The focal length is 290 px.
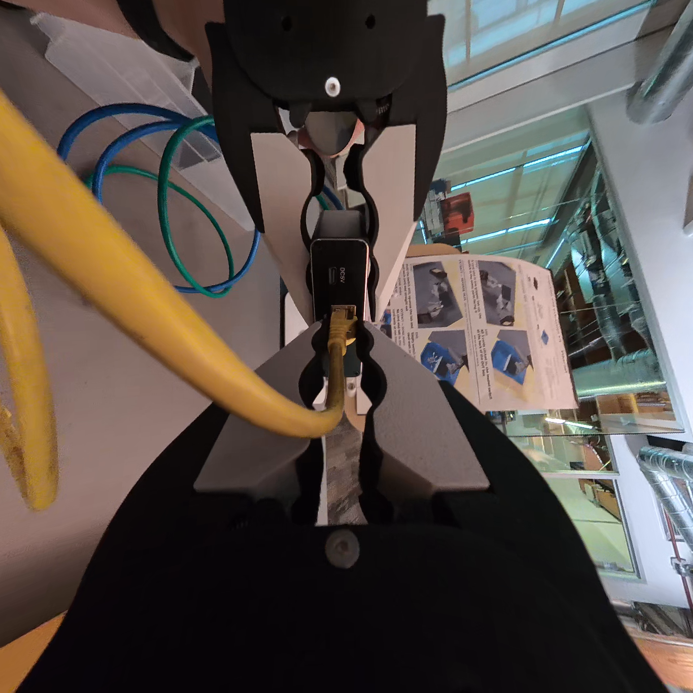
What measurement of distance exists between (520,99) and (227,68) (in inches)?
149.52

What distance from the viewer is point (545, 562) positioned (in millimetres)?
52

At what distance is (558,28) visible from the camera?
7.934 feet

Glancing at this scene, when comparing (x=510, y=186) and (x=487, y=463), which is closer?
(x=487, y=463)

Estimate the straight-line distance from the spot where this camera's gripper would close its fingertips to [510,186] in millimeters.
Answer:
5167

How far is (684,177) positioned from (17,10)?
366.5 centimetres

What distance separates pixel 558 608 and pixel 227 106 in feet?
0.571

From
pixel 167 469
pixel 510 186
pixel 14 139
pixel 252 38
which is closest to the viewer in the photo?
pixel 14 139

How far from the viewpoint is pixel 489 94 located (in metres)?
2.800

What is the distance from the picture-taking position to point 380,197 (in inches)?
5.50

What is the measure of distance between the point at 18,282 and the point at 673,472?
3609 millimetres

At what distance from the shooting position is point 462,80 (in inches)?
108.19

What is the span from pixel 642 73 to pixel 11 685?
419.0 cm

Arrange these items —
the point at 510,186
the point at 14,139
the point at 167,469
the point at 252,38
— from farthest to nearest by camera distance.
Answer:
1. the point at 510,186
2. the point at 252,38
3. the point at 167,469
4. the point at 14,139

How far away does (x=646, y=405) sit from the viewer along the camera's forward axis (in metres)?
3.201

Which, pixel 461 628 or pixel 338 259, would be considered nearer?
pixel 461 628

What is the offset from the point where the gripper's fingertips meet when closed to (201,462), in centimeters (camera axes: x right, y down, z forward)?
(-3.3, 3.9, -8.5)

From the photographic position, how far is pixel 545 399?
1.646ft

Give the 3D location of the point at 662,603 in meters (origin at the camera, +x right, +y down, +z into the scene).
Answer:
(3.002, 2.443, 2.766)

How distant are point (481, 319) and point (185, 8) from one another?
49.7 cm

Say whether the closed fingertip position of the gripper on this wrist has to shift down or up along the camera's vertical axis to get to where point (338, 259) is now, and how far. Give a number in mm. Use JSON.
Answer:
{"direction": "up", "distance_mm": 30}

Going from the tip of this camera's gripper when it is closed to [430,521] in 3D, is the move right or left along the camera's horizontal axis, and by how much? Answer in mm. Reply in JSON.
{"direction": "right", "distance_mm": 19}

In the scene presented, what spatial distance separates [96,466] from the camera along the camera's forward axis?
25.7cm

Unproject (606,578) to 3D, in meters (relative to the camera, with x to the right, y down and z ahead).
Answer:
(2.628, 2.340, 2.938)

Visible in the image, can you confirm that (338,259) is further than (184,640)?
Yes

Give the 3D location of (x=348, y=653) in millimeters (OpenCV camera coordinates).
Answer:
(0, 42, 40)

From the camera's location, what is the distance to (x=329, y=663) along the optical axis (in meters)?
0.039
